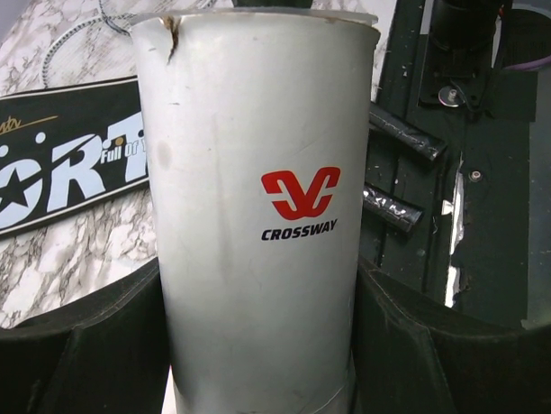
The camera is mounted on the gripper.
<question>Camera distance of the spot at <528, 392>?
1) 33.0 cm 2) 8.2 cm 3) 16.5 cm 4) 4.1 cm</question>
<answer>4)</answer>
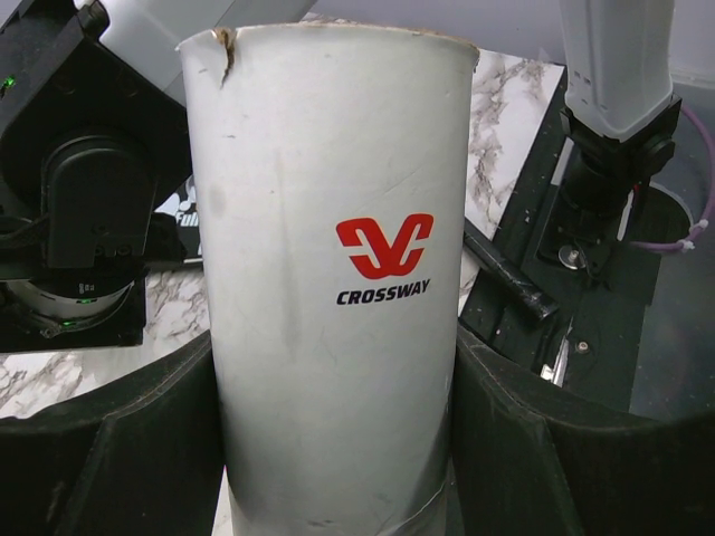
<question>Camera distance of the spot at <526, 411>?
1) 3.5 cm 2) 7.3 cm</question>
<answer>2)</answer>
